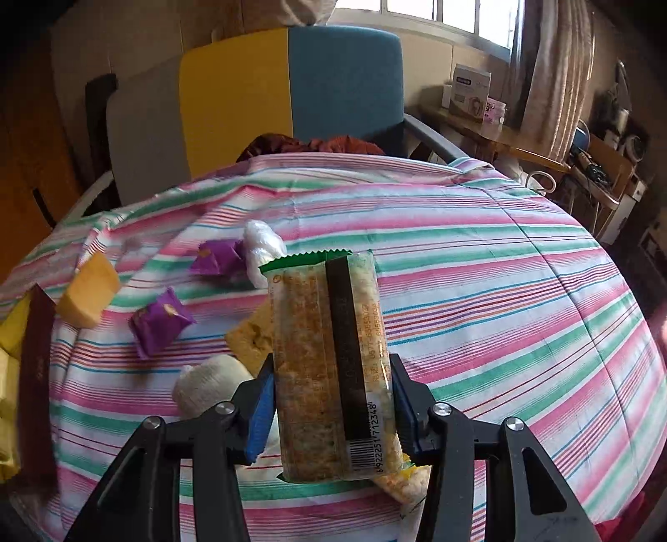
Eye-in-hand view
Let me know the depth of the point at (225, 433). About 6.6 cm
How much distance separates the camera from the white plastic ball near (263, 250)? About 22.0 cm
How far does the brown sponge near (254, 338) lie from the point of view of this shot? About 16.6 cm
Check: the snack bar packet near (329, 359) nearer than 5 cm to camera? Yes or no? No
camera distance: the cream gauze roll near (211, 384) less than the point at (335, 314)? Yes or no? No
